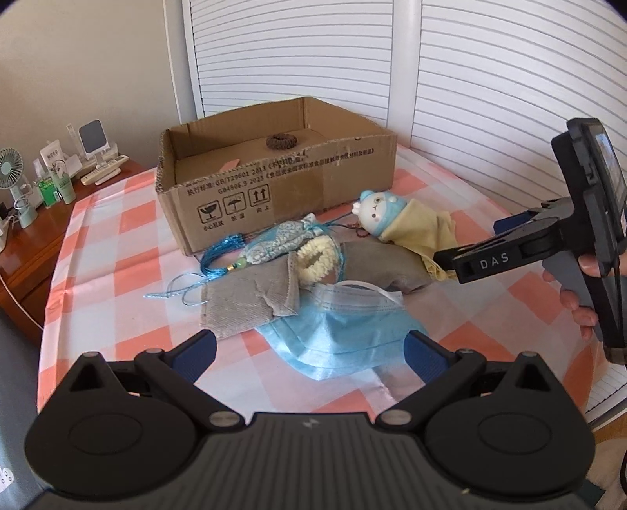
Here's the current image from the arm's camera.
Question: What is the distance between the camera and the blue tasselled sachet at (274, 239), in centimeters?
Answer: 24.1 cm

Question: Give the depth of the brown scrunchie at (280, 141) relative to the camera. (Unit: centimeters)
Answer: 40.7 cm

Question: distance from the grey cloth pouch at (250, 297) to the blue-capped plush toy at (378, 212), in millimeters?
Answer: 137 mm

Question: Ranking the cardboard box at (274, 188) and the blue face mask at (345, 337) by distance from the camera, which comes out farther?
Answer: the cardboard box

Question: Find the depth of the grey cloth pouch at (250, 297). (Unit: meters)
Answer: 0.213 m

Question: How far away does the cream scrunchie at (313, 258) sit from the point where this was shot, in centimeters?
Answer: 24.0 cm

